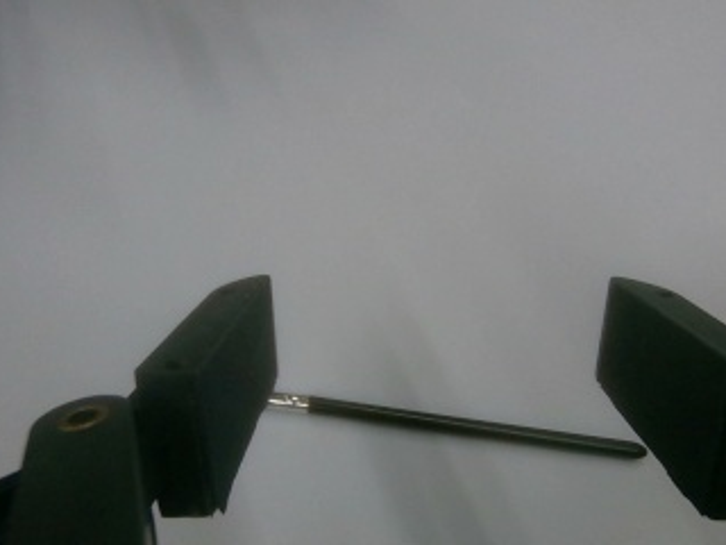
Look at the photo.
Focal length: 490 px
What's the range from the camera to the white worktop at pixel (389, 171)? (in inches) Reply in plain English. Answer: The z-distance from the camera to the white worktop at pixel (389, 171) is 9.1 inches.
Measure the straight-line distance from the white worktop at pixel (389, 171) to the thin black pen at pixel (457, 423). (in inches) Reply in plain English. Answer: The distance from the white worktop at pixel (389, 171) to the thin black pen at pixel (457, 423) is 4.7 inches.
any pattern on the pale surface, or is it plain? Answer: Plain, with faint soft shadows
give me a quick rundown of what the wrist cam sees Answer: Two dark gripper fingers are open on the left and right of the view. A thin dark rod with a shiny silver section near its left end lies on a plain, pale grey-white surface, with that end partly hidden by the left finger. Nothing else is on the surface in view.
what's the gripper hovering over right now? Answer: It's above a pale, plain surface with a slim dark-handled stick lying on it.
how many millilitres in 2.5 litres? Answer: 2.5 litres is 2500 millilitres.
